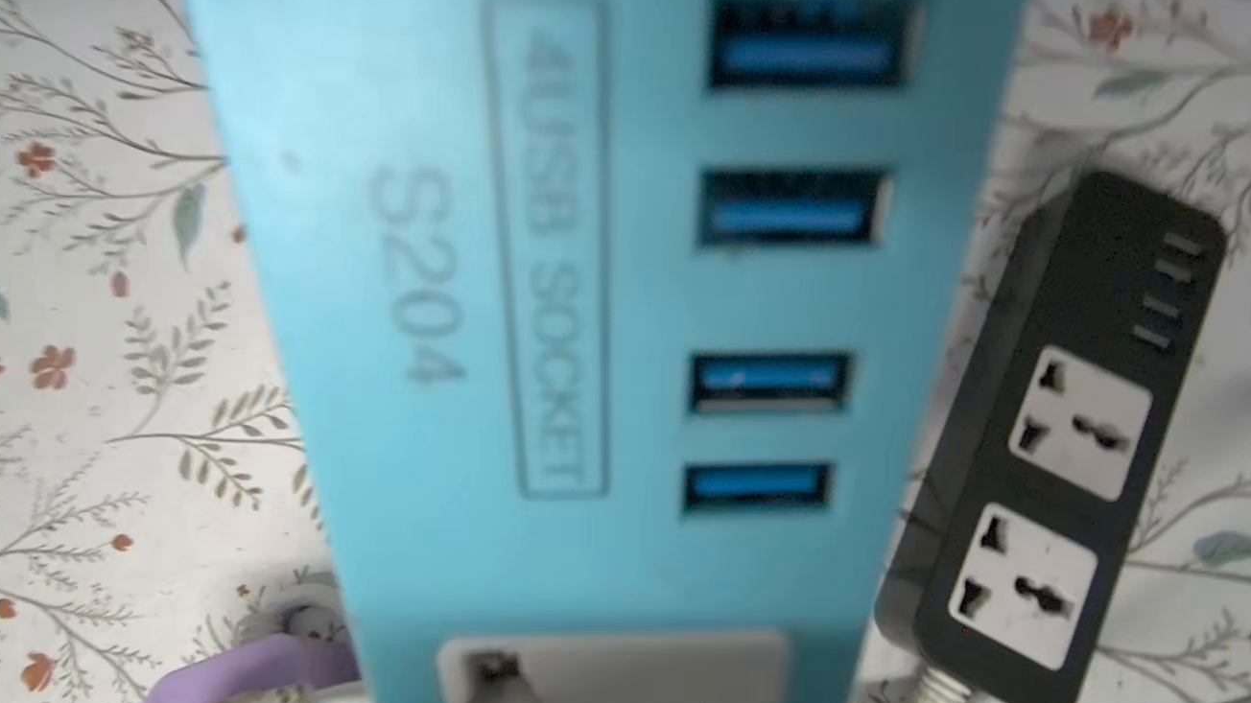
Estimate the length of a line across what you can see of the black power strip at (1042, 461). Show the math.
True span ≈ 15.6 cm
Opposite edges: (965, 683), (1140, 184)
Span in the image = √((1140 − 965)² + (683 − 184)²) = 529 px
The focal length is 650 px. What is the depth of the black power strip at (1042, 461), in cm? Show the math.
Distance = focal length × true span / span in the image = 650 × 15.6 / 529 = 19.2 cm
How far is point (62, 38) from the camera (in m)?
0.262
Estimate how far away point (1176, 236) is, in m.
0.204
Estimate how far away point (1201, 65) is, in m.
0.244
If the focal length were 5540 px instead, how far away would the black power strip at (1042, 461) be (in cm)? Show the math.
Distance = focal length × true span / span in the image = 5540 × 15.6 / 529 = 163.4 cm
